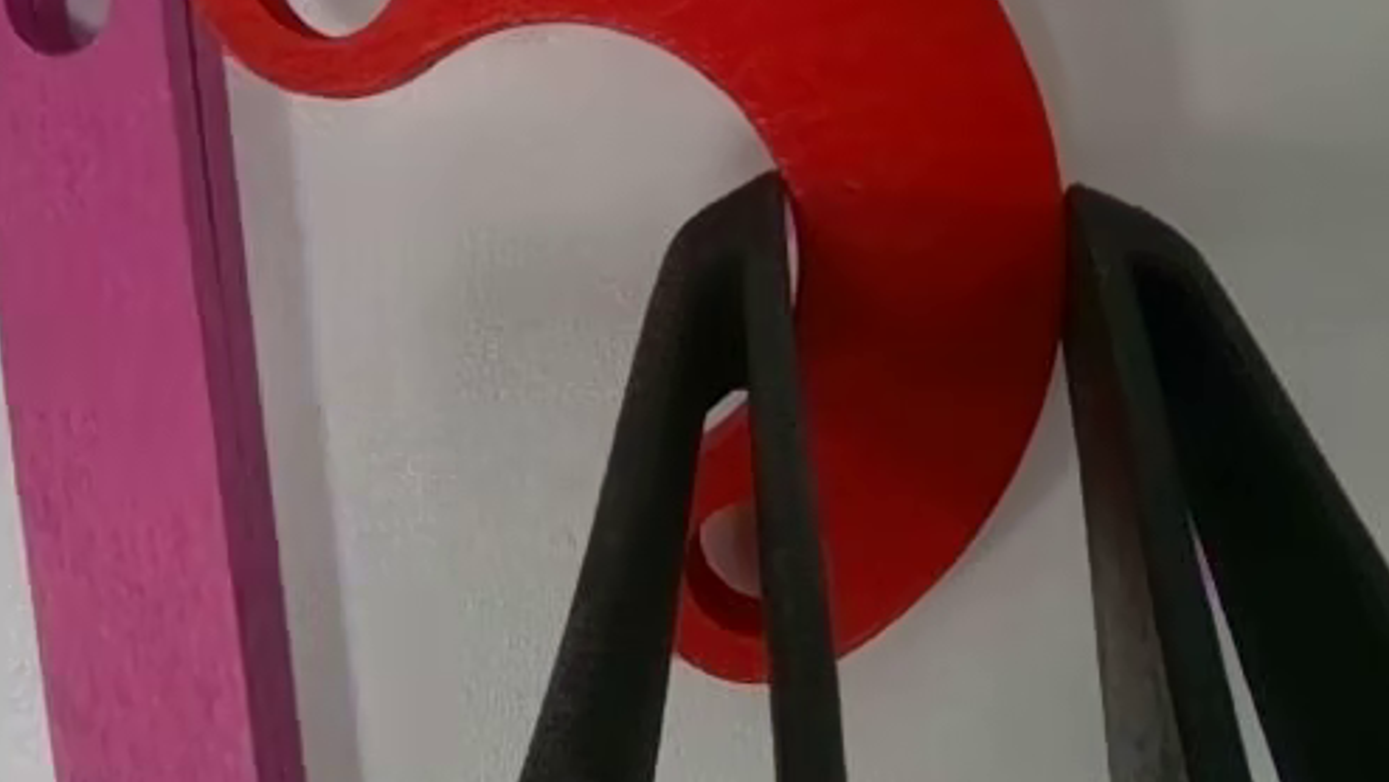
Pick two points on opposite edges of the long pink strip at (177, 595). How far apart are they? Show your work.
True span: about 2.0 cm
Endpoints: (35, 613), (283, 583)
Apparent span = sqrt((283 - 35)^2 + (613 - 583)^2) = 250 px
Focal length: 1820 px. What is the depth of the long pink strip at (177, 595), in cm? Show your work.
Distance = focal length * true span / apparent span = 1820 * 2.0 / 250 = 14.6 cm
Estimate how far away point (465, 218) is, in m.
0.140
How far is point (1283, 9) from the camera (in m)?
0.126
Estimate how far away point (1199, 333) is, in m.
0.107
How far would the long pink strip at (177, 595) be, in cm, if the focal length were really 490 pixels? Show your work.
Distance = focal length * true span / apparent span = 490 * 2.0 / 250 = 3.9 cm
